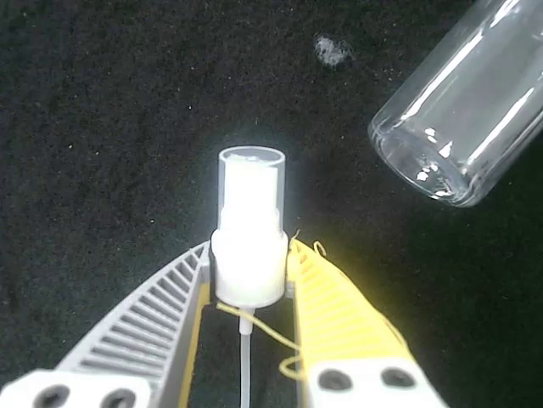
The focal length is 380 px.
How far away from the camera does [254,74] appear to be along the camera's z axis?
0.494 feet

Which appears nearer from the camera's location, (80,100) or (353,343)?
(353,343)

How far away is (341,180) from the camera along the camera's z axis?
0.482 ft

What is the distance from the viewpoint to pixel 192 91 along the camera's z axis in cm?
15.2

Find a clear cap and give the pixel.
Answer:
[251,183]

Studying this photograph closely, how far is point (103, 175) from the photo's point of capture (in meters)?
0.153

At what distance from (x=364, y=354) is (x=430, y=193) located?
70 mm

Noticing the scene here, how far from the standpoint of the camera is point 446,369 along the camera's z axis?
142 millimetres

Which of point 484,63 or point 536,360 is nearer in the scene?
point 484,63

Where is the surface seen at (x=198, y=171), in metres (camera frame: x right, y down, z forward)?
(-0.025, -0.011, 0.150)

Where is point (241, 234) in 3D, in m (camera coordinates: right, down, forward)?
(-0.006, 0.010, 0.117)

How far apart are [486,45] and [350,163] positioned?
56 mm

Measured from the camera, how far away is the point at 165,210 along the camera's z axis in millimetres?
151

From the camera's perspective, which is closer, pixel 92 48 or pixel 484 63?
pixel 484 63

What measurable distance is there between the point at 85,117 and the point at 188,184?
0.050 m

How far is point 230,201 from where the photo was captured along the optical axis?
0.118m

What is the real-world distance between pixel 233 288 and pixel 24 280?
0.092 meters

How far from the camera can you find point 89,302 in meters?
0.151
